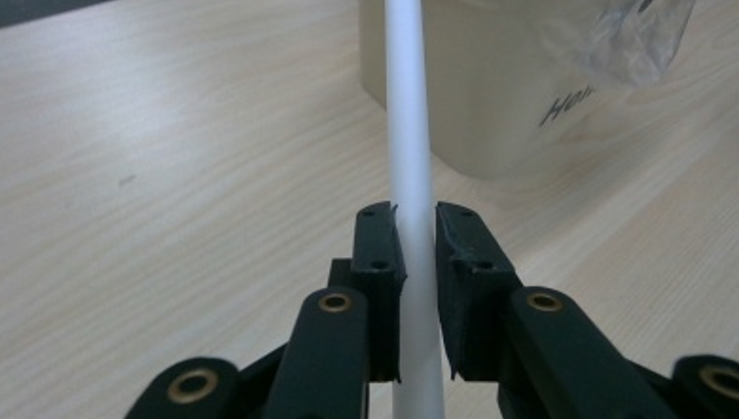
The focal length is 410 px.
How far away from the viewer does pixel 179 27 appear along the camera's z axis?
1.129 feet

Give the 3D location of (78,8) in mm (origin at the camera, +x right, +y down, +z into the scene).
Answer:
(-253, -175, 365)

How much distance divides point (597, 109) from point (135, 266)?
1.102 feet

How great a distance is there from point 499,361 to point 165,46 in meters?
0.348

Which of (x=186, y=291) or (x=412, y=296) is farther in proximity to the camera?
(x=186, y=291)

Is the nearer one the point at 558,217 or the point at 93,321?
the point at 93,321

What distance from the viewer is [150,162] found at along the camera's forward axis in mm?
261

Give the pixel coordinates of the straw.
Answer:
[408, 126]

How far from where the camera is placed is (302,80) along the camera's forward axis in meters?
0.313

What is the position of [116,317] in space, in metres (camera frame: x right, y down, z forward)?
(-0.124, 0.053, 0.205)

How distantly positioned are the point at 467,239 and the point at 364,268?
0.024m

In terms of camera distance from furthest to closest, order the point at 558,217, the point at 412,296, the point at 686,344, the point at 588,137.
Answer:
the point at 588,137
the point at 558,217
the point at 686,344
the point at 412,296

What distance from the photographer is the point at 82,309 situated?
20.6cm

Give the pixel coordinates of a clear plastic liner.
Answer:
(635,27)

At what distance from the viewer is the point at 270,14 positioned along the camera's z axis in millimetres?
363

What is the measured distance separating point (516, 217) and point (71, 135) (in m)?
0.289

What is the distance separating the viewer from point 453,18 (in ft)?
0.658

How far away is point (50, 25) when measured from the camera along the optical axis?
33.5 centimetres

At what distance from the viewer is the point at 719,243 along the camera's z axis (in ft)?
0.822
